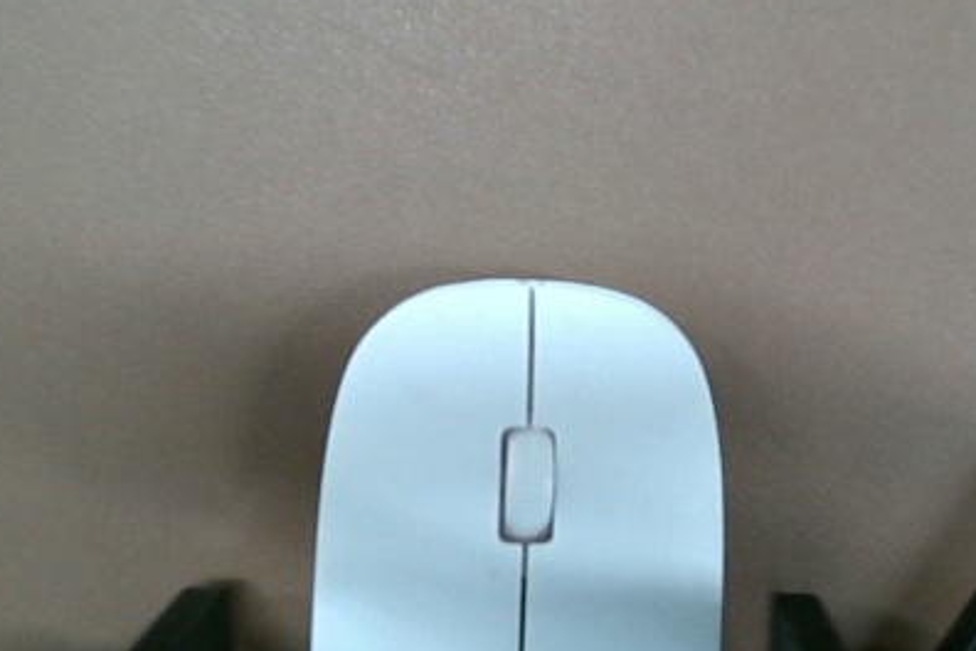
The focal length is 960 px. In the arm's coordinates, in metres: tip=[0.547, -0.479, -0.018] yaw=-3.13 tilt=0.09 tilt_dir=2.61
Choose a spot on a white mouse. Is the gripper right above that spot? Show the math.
White mouse: at (518, 556)
Spot straight below the gripper: (502, 618)
Error right in the picture ≈ 0.003 m
Error up in the picture ≈ 0.025 m
Picture right, in the arm's axes = (cos(yaw), sin(yaw)) = (cos(-3.13), sin(-3.13)) = (-1.000, -0.012)
Picture up, in the arm's axes = (-sin(yaw), cos(yaw)) = (0.012, -1.000)
Move = error right × picture right + error up × picture up = 0.003 × (-1.000, -0.012) + 0.025 × (0.012, -1.000) = (-0.003, -0.025) m
New position = tip + move = (0.547, -0.479) + (-0.003, -0.025) = (0.544, -0.504) m
Length of the move = √((-0.003)² + (-0.025)²) = 0.025 m
Lined up (within 0.02 m)? 0.025 ≥ 0.02, so no
